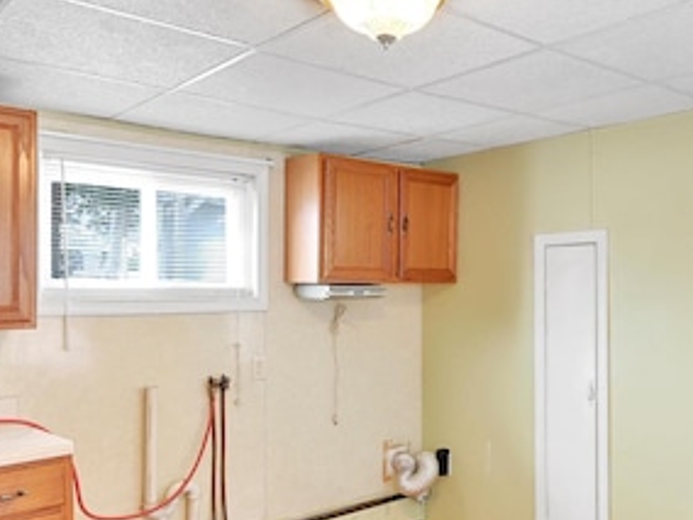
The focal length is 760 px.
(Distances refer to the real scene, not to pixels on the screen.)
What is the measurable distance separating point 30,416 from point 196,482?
0.86m

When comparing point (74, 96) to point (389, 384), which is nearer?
point (74, 96)

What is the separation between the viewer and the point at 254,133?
3986 mm

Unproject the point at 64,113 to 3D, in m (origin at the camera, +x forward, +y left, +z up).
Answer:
(3.69, 1.22, 0.65)

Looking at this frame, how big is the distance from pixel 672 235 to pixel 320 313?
200cm

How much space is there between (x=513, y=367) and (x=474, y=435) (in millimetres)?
534

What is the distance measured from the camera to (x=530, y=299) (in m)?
4.14

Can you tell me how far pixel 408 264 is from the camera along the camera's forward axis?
173 inches

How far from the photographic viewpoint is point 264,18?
2.33m

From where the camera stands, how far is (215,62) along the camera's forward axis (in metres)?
2.81

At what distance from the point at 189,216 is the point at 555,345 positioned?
6.72 ft

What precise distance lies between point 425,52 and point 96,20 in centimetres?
101

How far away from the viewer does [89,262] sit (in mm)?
3852

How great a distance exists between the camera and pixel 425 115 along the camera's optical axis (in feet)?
11.6

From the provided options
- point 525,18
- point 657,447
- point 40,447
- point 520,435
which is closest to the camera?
point 525,18

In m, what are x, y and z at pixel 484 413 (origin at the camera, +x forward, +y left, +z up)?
(4.43, -0.83, -0.92)

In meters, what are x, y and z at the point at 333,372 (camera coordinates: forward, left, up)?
(4.49, 0.05, -0.66)

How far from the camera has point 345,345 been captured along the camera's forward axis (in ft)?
14.9

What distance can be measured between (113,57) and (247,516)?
248 cm

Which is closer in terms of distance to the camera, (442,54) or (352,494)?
(442,54)

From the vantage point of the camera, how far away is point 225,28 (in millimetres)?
2443

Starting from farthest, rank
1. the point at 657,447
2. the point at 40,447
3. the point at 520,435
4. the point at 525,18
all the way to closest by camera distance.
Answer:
the point at 520,435, the point at 657,447, the point at 40,447, the point at 525,18

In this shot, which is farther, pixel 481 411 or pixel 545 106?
pixel 481 411
